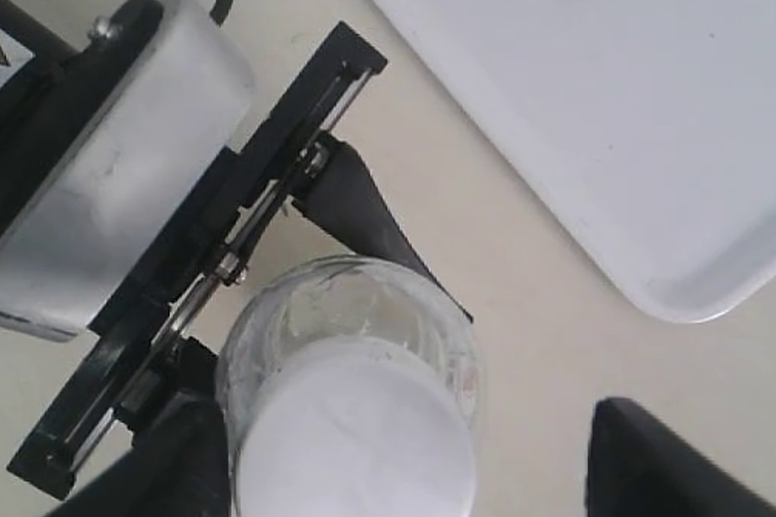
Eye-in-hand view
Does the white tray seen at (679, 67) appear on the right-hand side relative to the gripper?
yes
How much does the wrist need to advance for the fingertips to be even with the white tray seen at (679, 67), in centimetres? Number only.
25.3
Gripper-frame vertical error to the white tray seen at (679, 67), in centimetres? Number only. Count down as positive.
-2.8
